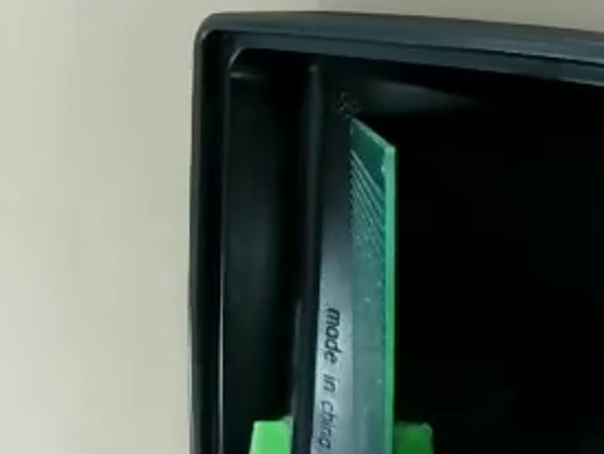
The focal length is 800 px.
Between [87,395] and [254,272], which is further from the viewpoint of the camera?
[87,395]

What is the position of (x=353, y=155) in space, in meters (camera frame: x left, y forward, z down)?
(-0.013, 0.192, -0.018)

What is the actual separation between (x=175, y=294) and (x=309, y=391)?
73 millimetres

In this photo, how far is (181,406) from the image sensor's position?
28.1cm

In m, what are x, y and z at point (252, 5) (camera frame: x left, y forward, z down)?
(0.014, 0.217, -0.063)

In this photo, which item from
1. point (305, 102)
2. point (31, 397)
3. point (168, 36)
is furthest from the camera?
point (31, 397)

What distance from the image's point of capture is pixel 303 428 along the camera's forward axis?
0.731 ft

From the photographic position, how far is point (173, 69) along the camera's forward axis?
0.821ft

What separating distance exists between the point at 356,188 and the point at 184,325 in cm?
10.6

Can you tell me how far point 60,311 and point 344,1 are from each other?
0.709 feet

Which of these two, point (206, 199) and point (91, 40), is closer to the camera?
point (206, 199)

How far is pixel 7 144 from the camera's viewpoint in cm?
36.1

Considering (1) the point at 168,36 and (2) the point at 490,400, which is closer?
(2) the point at 490,400

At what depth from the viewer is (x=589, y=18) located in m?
0.145

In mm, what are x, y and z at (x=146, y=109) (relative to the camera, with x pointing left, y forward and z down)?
(53, 265, -41)

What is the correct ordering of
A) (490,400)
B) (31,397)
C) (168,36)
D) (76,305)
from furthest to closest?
(31,397), (76,305), (168,36), (490,400)

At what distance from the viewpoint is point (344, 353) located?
0.208m

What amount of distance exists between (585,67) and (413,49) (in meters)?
0.035

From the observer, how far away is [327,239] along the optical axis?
208 millimetres

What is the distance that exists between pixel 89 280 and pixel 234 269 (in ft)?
0.453

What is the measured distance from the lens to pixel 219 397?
0.682 ft

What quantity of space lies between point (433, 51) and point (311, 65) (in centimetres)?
6.1

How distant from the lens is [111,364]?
316mm
